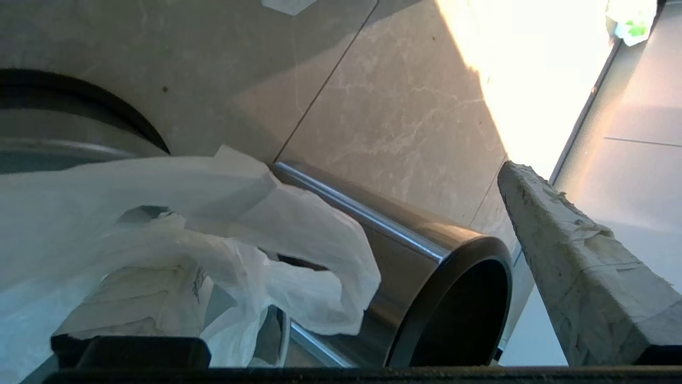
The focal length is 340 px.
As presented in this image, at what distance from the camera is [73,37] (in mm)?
334

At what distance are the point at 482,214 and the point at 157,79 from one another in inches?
35.03

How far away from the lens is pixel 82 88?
1.099 feet

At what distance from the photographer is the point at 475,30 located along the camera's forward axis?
76.3 centimetres

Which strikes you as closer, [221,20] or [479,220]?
[221,20]

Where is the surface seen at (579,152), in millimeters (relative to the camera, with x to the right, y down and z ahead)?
(911, -159, 1295)

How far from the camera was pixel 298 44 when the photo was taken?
490mm

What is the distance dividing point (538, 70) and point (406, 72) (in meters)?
0.620

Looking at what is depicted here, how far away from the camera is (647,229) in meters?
1.035

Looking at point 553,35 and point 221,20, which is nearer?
point 221,20

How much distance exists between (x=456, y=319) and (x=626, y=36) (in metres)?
1.491

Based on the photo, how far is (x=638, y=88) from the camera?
1264 millimetres

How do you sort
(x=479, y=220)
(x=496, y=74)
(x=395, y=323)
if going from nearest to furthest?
(x=395, y=323) → (x=496, y=74) → (x=479, y=220)

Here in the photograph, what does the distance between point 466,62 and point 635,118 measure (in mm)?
913

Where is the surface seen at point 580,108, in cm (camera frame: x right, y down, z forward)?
(95.4, -34.4, 135.1)

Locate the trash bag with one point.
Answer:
(224, 229)

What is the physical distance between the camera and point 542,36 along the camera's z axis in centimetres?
98.7

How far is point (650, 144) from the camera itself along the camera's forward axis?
3.838 ft
